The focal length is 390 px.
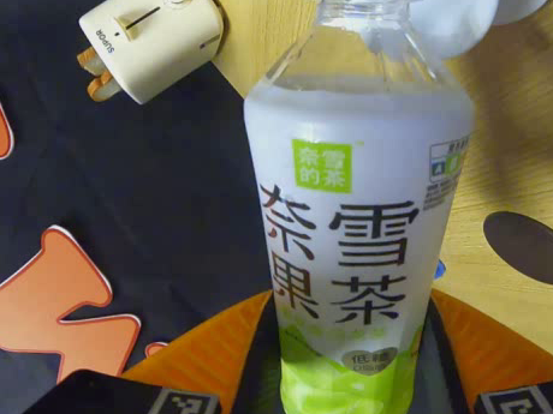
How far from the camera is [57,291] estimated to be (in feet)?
1.98

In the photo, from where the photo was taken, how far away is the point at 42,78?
573 mm

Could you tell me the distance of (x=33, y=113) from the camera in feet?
1.89

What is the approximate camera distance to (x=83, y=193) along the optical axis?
617mm

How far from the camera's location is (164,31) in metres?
0.41

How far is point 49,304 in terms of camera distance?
599 millimetres

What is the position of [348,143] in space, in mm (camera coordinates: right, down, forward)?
(14, -14, 73)

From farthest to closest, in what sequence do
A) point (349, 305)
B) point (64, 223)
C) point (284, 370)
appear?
point (64, 223) → point (284, 370) → point (349, 305)

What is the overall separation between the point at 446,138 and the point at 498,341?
0.08 m

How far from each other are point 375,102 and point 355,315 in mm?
64

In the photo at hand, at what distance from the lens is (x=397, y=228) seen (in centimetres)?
8.3

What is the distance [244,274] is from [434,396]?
61.8cm

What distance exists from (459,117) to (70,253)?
0.69m

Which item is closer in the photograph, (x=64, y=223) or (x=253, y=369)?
(x=253, y=369)

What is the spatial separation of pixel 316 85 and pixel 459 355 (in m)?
0.09

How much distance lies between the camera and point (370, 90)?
73 millimetres

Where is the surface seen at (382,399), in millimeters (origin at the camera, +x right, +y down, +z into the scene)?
(34, 82, 121)

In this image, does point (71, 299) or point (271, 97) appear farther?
point (71, 299)

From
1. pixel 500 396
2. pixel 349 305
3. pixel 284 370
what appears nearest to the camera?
pixel 500 396

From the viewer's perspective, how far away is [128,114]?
62.7cm

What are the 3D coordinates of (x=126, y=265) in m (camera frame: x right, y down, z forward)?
(-0.265, 0.126, 0.641)

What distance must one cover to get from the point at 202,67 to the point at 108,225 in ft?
1.19

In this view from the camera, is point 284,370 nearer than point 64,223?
Yes
